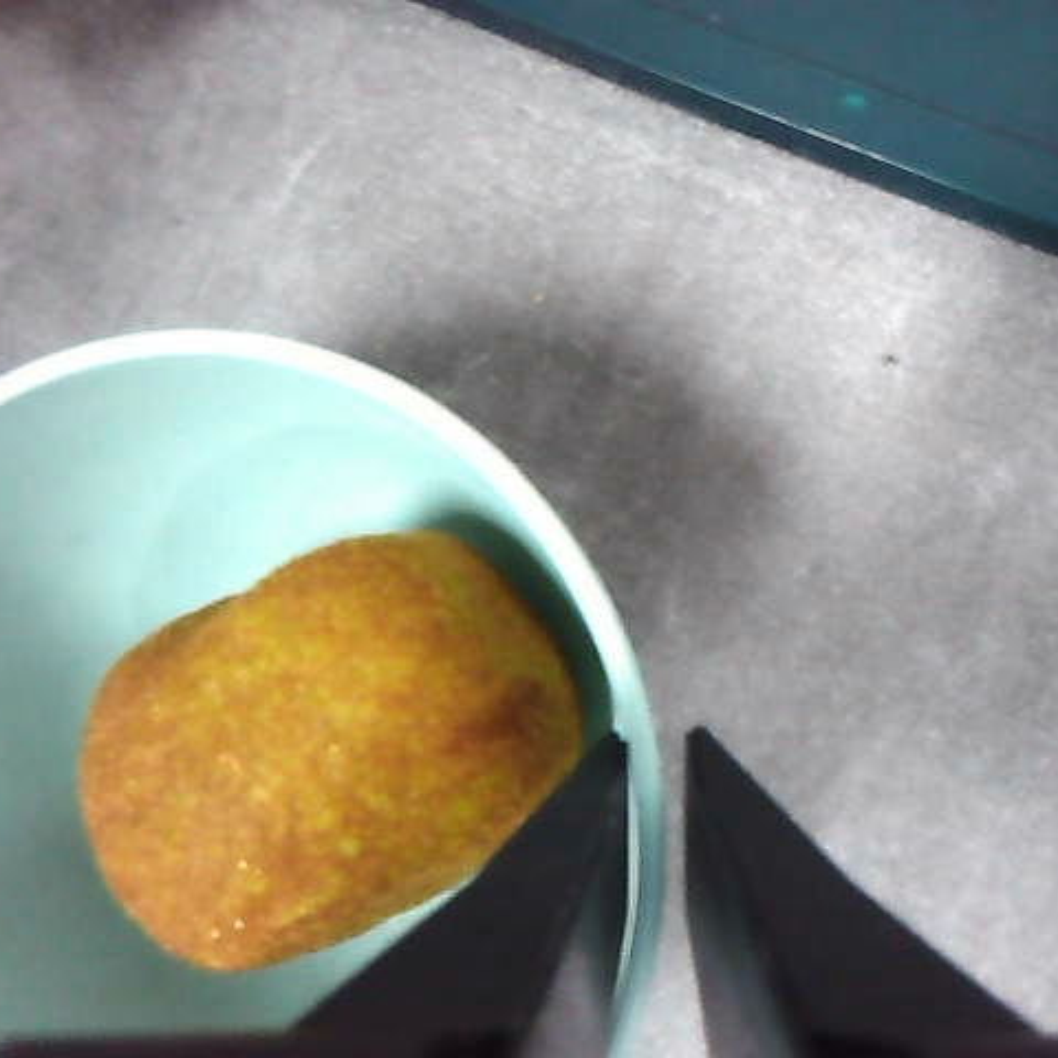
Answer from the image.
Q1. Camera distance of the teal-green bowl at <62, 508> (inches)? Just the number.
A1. 5.5

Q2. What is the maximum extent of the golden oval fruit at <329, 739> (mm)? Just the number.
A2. 67

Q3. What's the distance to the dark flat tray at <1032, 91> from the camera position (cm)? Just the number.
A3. 15.5

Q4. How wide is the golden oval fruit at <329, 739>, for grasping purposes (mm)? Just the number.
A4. 47

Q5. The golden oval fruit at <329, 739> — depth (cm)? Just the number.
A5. 12.3

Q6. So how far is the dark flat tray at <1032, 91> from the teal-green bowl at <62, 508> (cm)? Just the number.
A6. 15.6

